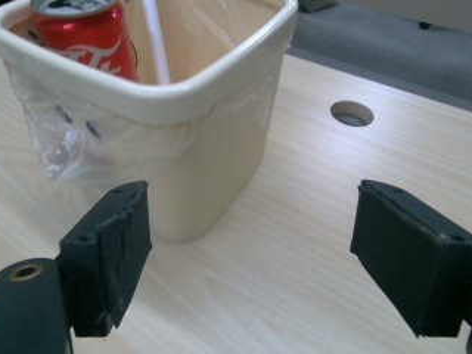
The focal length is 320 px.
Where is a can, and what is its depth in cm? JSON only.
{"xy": [87, 37], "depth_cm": 19.7}
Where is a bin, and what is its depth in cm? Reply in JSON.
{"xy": [205, 183], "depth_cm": 21.8}
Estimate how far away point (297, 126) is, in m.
0.359
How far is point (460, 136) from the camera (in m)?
0.352
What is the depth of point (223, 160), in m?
0.222
